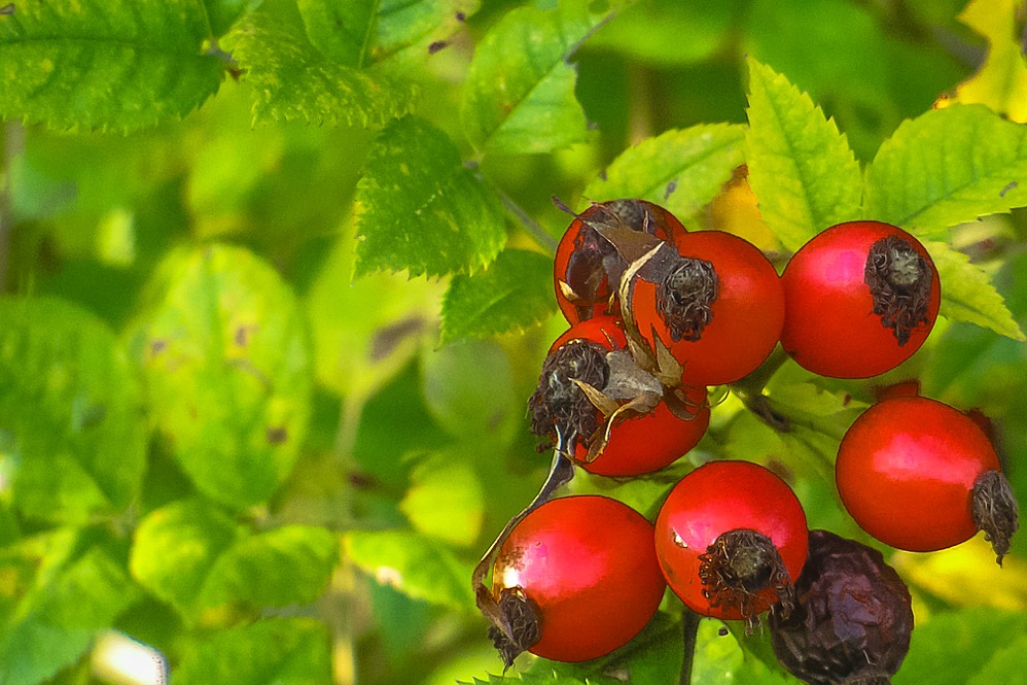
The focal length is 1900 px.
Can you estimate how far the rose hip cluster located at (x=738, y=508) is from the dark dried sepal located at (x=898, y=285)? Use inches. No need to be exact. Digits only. 1
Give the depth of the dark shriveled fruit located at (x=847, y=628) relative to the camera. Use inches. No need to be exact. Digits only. 7
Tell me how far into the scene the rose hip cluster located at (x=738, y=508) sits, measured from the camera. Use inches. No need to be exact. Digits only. 7
